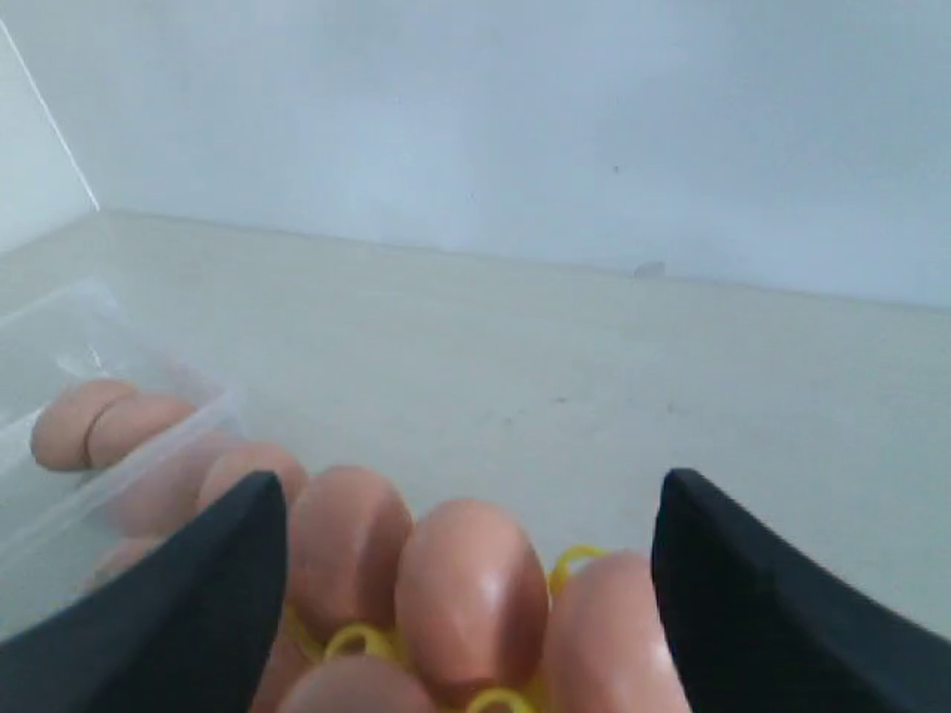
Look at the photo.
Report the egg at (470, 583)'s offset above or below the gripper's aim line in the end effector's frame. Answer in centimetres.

You'd move 5.4 centimetres down.

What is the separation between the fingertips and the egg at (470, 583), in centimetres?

7.4 centimetres from the fingertips.

